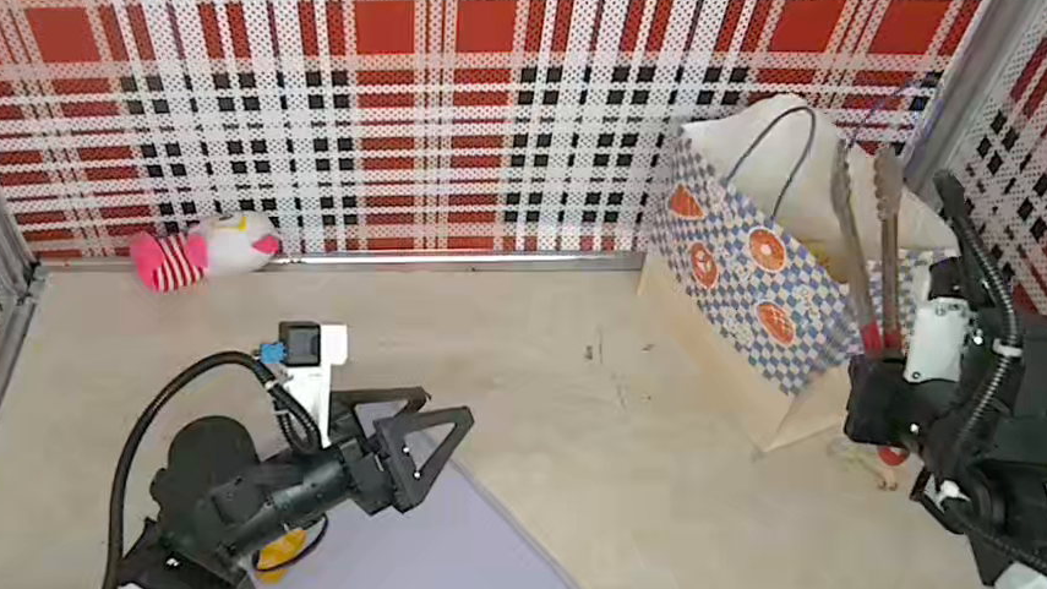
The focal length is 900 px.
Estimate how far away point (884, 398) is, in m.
0.67
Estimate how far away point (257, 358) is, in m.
0.66
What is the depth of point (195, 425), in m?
0.60
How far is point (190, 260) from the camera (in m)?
1.16
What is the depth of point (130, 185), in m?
1.19
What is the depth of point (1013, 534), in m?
0.50
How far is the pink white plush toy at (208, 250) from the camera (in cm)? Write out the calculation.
Opposite edges: (136, 267), (279, 234)
Real size ≈ 18.8 cm
Apparent size = √((279 - 136)² + (267 - 234)²) = 147 px
Depth = focal length · real size / apparent size = 900 · 18.8 / 147 = 115.1 cm
